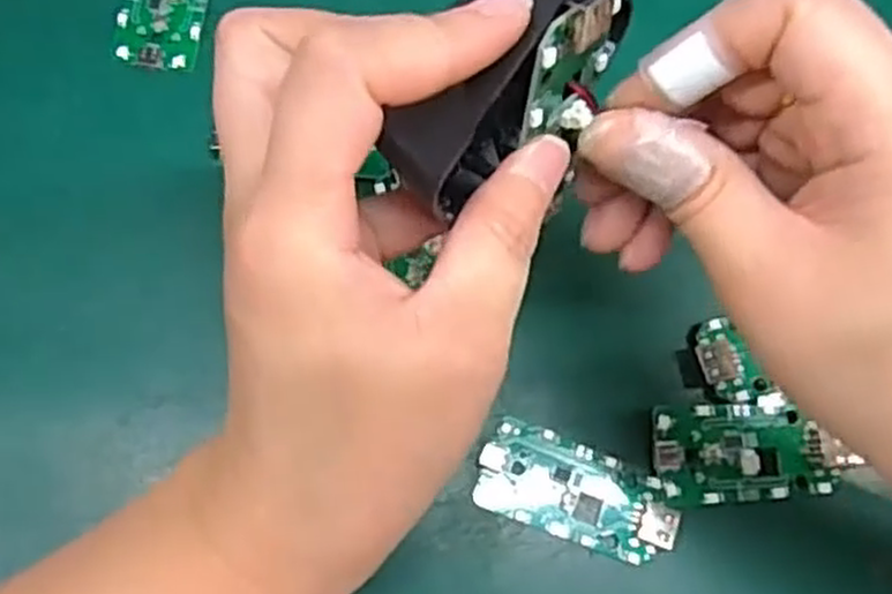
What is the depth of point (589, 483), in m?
0.28
